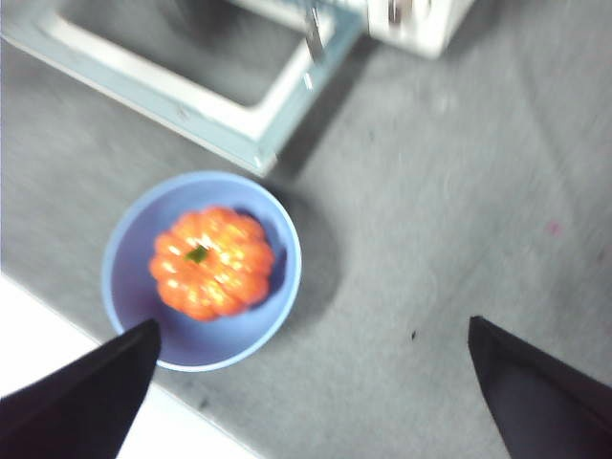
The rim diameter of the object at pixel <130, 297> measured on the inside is 12.7 centimeters.
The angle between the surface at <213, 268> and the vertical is 85 degrees.
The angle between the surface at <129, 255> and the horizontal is 67 degrees.
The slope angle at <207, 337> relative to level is 50 degrees.
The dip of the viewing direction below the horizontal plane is 73 degrees.
